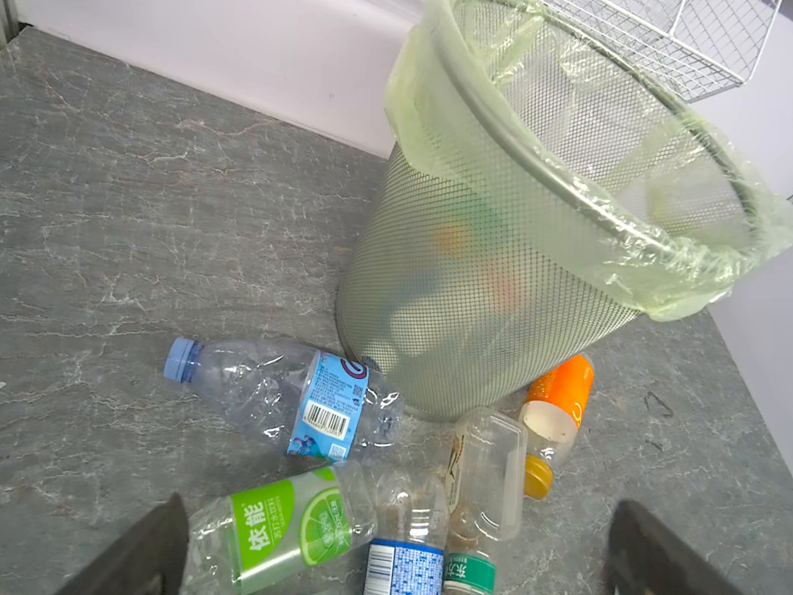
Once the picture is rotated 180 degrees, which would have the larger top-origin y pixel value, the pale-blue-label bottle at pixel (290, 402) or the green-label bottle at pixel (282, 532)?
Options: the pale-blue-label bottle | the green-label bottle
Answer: the pale-blue-label bottle
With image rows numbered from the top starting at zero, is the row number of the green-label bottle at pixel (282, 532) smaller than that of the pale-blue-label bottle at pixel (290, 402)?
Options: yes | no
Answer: no
